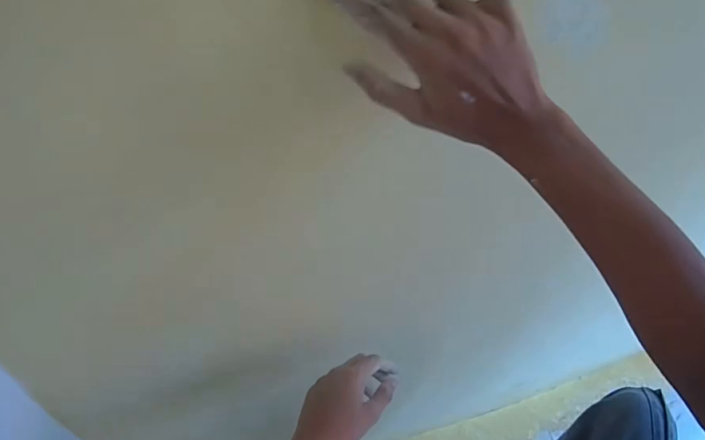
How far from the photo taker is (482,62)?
30.6 cm

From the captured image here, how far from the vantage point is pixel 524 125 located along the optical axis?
324 mm

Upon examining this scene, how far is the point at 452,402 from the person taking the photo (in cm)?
101.8

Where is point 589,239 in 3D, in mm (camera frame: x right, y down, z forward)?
(173, 11, 329)

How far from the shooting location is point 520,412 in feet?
3.709

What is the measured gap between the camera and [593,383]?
1.193 m

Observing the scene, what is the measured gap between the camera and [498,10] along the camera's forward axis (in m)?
0.298

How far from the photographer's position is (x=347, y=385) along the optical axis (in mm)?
528

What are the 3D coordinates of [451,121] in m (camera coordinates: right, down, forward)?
(0.069, -0.070, 0.335)

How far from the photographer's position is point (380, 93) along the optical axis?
0.331m

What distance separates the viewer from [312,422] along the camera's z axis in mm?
505
